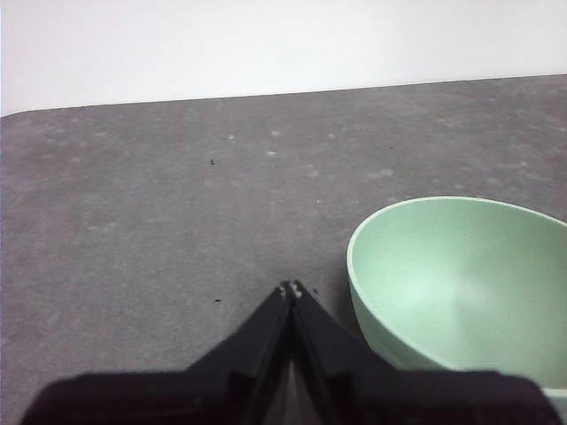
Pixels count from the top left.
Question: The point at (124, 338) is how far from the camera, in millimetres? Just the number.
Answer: 273

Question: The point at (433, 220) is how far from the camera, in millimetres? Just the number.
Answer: 280

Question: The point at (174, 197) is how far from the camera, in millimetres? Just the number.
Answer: 435

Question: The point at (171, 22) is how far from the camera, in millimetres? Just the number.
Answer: 661

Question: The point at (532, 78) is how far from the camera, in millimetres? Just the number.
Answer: 828

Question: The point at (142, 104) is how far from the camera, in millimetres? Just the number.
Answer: 722

